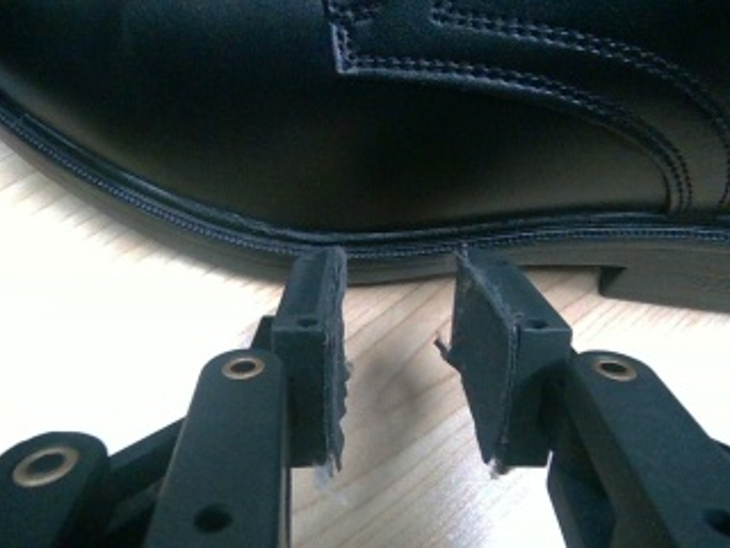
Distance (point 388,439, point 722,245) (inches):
4
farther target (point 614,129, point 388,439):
point 388,439
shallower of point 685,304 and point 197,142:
point 197,142
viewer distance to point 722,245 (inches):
5
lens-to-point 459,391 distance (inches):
5
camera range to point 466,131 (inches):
4
